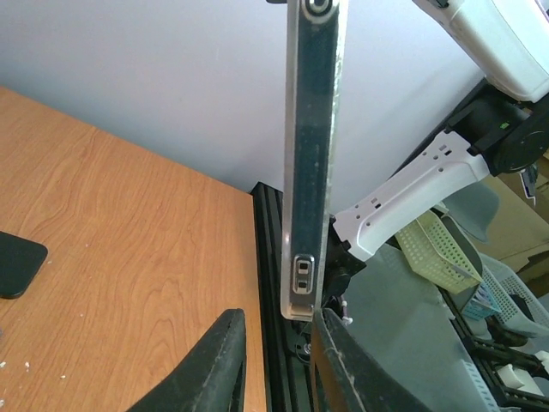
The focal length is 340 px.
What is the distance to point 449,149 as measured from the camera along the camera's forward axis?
40.0 cm

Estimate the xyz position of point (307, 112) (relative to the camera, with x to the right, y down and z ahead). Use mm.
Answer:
(8, -22, 78)

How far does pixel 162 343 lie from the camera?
0.38 m

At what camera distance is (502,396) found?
26.05 inches

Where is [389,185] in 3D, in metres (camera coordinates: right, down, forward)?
(0.154, -0.028, 0.437)

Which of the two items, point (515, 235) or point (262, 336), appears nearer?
point (262, 336)

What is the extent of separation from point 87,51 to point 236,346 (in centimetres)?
66.3

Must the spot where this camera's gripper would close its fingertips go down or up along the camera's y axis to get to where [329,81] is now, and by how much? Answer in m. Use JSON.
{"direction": "up", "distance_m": 0.063}

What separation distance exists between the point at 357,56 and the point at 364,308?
1.574 ft

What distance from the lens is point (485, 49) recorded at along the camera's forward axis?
1.033ft

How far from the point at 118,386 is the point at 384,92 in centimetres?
65.7

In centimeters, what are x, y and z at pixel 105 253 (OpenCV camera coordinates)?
(-21.3, 5.9, 42.6)

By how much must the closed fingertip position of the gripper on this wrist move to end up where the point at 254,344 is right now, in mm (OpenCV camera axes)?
(-25, 149, 352)

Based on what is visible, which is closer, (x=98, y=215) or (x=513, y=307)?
(x=98, y=215)

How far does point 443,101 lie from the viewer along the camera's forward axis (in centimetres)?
70.0

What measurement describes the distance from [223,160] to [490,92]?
50.3 cm

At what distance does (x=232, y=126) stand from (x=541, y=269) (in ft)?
10.71

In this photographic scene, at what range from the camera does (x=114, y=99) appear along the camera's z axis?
2.076 feet

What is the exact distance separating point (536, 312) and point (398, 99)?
4.204 ft

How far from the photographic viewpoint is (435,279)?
0.87 metres

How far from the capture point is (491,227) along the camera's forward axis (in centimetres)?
280.5

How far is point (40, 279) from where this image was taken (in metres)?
0.36

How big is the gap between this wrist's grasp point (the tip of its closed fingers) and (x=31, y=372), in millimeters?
317

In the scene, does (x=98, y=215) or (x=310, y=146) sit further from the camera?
(x=98, y=215)

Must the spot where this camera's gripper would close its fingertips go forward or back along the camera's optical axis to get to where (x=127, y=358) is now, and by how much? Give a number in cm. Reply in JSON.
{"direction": "forward", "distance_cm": 25.4}

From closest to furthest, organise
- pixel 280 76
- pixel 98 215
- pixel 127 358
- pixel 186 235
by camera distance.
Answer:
pixel 127 358, pixel 98 215, pixel 186 235, pixel 280 76

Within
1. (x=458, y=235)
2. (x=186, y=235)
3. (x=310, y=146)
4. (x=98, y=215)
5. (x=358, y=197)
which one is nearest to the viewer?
(x=310, y=146)
